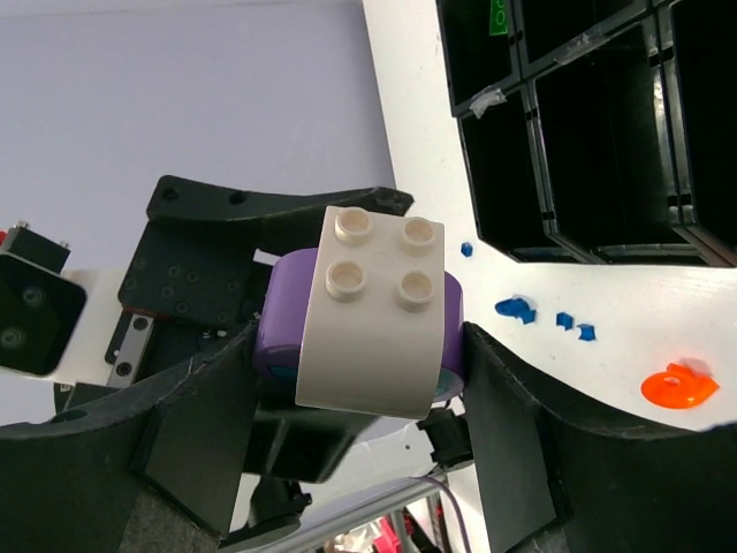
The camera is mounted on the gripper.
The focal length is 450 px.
farther from viewpoint pixel 647,232 vs the purple block at 286,304 = Pixel 647,232.
camera-to-pixel 703,319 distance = 37.1 centimetres.
the purple block at 286,304 to pixel 139,138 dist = 80.9 centimetres.
